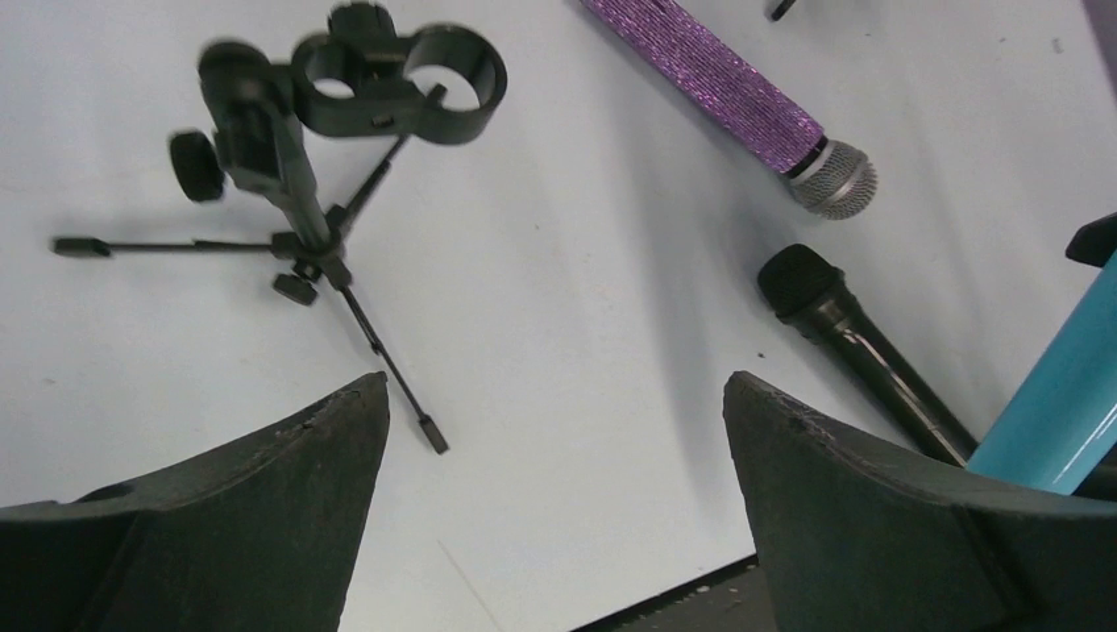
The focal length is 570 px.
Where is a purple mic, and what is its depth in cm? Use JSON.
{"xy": [827, 171], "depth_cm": 37.1}
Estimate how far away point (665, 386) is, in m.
0.362
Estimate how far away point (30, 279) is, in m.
0.276
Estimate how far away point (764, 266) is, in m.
0.379
